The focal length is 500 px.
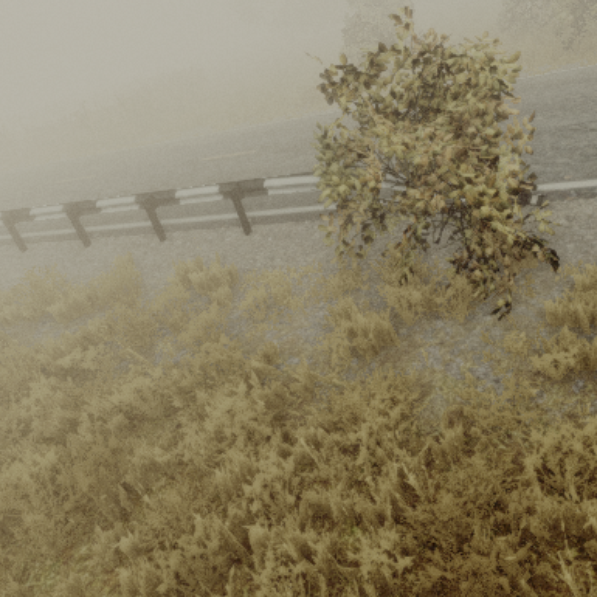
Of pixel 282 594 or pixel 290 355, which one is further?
pixel 290 355

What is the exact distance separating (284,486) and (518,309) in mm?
2757

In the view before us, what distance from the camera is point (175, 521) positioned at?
4.08 metres

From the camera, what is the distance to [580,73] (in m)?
10.5

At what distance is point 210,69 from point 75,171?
3362 centimetres

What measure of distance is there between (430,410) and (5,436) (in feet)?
14.3

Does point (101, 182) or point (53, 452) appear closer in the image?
point (53, 452)

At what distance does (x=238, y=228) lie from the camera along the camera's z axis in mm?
8977

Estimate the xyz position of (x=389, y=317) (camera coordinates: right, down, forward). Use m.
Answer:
(1.03, 0.17, 5.48)

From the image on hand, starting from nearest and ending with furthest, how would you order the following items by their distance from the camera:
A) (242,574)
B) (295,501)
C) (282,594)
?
(282,594) → (242,574) → (295,501)

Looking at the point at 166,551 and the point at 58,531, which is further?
the point at 58,531

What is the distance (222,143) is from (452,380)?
12.1 metres

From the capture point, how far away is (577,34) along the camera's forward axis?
13.1 meters

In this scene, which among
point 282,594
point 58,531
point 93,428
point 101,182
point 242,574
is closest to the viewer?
point 282,594

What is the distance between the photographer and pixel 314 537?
369 cm

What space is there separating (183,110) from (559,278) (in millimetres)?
23190

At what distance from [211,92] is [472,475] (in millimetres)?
27335

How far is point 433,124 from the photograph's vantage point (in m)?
4.06

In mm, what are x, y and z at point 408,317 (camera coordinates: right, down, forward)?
(1171, 165, 5177)

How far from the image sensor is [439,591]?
336cm

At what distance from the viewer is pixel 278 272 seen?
7.05 metres

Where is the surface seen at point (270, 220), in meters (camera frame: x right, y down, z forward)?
(-0.45, -1.41, 8.71)

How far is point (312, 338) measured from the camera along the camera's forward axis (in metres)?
5.64
